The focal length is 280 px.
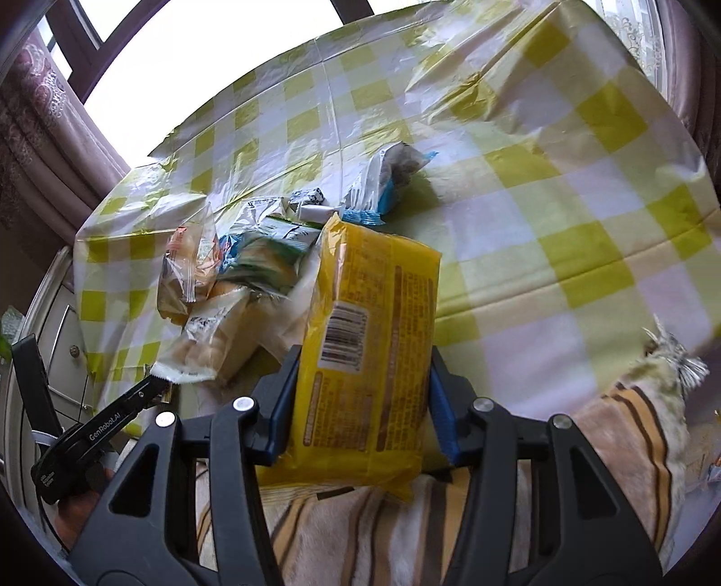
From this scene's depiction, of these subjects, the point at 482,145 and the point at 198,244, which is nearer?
the point at 198,244

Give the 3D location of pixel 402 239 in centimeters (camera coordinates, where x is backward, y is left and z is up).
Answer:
(-11.1, -1.7, 2.2)

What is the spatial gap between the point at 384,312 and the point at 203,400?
19.4cm

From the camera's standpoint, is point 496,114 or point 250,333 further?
point 496,114

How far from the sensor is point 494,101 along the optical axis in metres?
0.211

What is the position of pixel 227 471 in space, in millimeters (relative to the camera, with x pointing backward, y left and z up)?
(-50, 31, -42)

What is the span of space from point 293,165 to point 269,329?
250mm

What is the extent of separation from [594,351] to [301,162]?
363 mm

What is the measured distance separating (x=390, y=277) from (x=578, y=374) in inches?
4.36

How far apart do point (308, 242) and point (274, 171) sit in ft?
0.654

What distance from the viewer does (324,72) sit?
359 millimetres

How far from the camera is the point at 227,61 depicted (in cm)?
48.7

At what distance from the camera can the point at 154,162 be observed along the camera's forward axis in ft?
1.553

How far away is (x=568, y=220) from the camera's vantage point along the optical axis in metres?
0.149

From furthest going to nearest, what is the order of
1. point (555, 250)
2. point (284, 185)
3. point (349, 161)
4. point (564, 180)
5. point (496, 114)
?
point (284, 185) > point (349, 161) > point (496, 114) > point (564, 180) > point (555, 250)

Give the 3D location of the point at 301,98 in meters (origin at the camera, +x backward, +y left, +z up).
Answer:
(-0.369, 0.100, 0.318)

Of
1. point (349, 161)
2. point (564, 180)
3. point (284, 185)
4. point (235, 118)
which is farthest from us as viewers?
point (235, 118)

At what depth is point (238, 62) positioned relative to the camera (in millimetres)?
497

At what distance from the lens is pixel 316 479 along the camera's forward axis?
0.074 m

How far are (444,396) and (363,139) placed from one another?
0.309m

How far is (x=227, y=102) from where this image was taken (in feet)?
1.389

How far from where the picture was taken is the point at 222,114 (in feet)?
1.407

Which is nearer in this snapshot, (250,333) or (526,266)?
(526,266)
